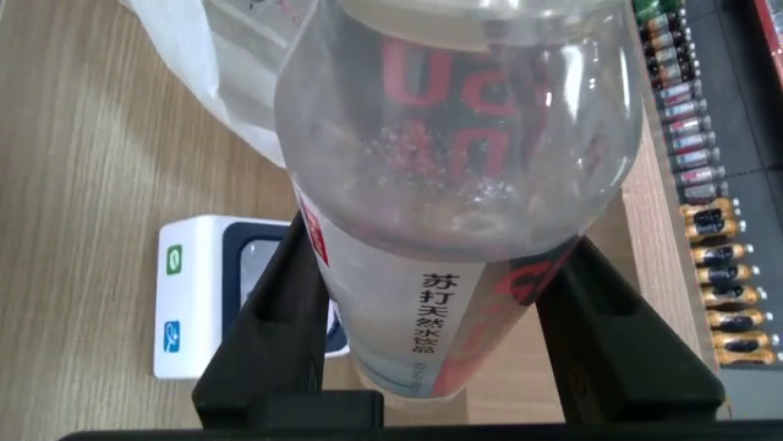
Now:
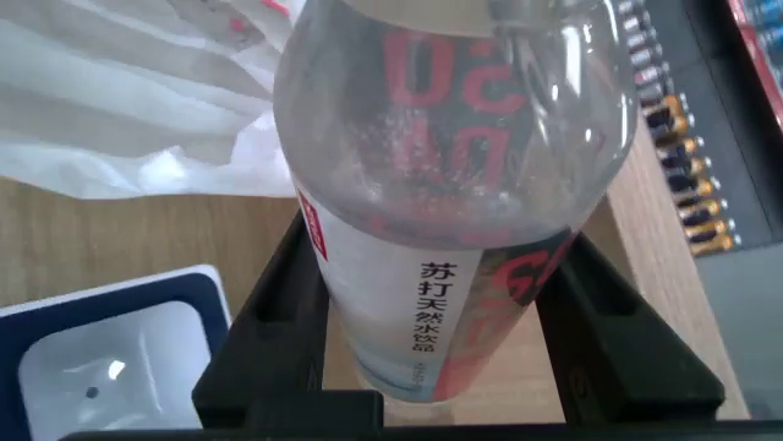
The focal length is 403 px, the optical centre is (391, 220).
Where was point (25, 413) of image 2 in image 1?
[239, 284]
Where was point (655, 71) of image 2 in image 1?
[711, 173]
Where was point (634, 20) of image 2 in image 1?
[696, 121]
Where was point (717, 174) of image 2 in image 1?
[766, 285]
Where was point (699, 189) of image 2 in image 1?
[745, 296]
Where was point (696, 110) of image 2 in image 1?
[751, 217]
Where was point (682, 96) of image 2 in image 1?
[737, 201]
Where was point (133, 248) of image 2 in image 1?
[280, 213]
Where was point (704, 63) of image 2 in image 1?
[763, 173]
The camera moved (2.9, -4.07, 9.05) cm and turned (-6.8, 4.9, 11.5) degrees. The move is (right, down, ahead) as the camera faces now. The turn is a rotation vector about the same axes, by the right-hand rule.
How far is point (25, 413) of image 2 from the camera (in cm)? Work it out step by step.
Match in image 1: (239, 284)
Lens distortion: small
Without the rotation = (239, 284) rotated by (6.8, -4.9, -11.5) degrees = (213, 270)
Parallax in x = 213 − 25 = 188 px
Pixels from centre = 213 − 391 = -178 px
Depth = (focal length × move right − pixels from centre × move ahead) / parallax = (403 × 2.9 − (-178) × 9.05) / 188 = (1168.7 − (-1610.9)) / 188 = 2779.6 / 188 = 14.8 cm
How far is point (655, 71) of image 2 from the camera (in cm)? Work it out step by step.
Match in image 1: (711, 173)
Lens distortion: small
Without the rotation = (711, 173) rotated by (6.8, -4.9, -11.5) degrees = (647, 70)
Parallax in x = 647 − 655 = -8 px, too small to triangulate
Depth ≈ 160.5 cm
